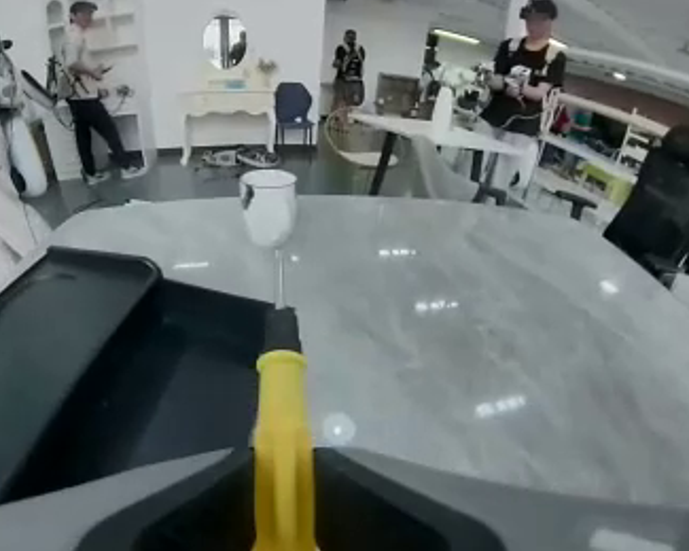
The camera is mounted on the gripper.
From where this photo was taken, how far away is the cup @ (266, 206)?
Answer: Maybe 40.0 centimeters.
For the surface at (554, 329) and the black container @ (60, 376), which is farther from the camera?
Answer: The surface at (554, 329) is further away.
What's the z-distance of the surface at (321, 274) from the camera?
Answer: The depth is 41.4 centimeters.
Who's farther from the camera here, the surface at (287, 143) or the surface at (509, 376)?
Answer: The surface at (287, 143) is deeper.
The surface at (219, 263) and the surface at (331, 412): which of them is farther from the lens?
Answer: The surface at (219, 263) is the more distant one.
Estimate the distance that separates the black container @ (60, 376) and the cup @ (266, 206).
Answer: Somewhere around 30.2 centimeters.
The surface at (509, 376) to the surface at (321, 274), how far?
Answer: That's roughly 24.9 centimeters.
